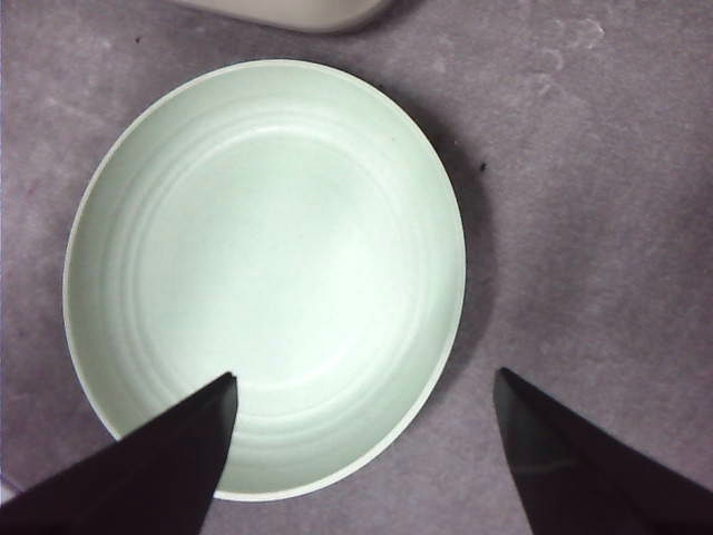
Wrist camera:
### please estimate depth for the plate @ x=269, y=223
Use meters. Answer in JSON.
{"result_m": 0.256}

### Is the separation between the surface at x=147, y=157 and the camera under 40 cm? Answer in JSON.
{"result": true}

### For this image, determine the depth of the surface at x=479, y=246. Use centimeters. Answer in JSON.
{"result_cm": 23.0}

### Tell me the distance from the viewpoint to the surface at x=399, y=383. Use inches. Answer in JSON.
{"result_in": 8.5}

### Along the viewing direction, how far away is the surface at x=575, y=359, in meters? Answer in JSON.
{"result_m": 0.213}

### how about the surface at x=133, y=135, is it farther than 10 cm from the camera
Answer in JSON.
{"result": true}

